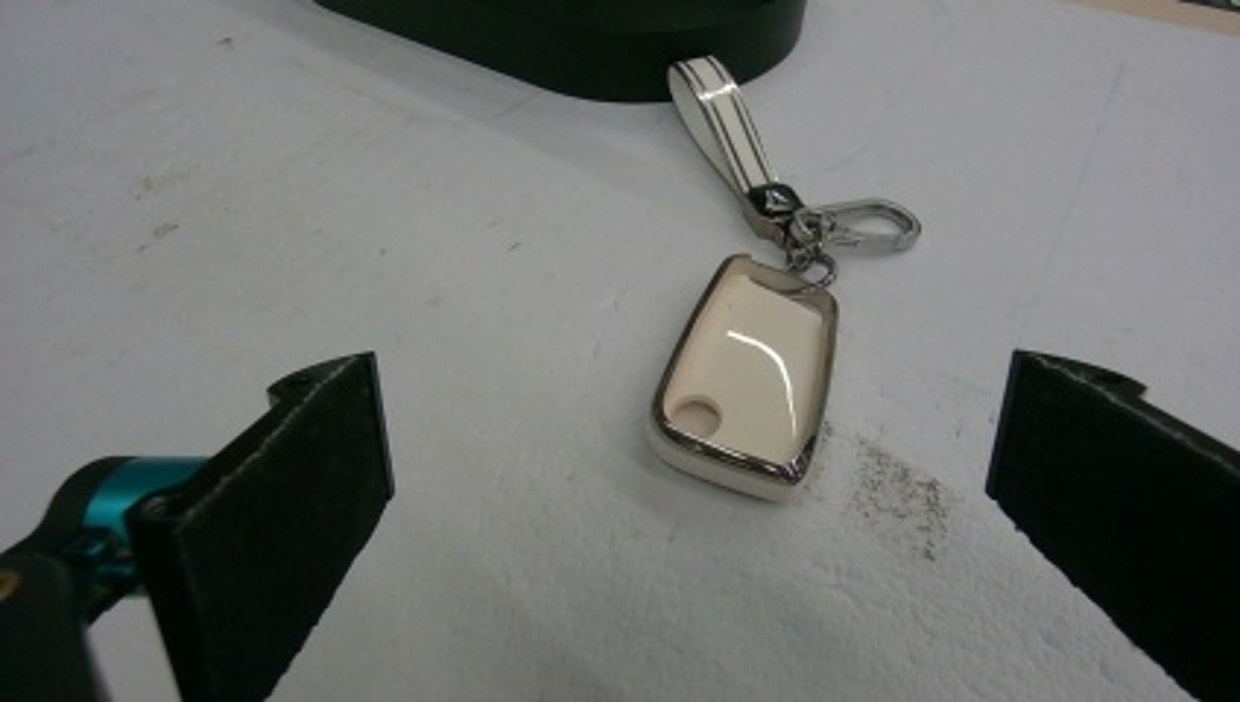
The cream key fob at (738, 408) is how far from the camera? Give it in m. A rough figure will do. 0.16m
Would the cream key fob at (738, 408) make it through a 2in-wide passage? Yes
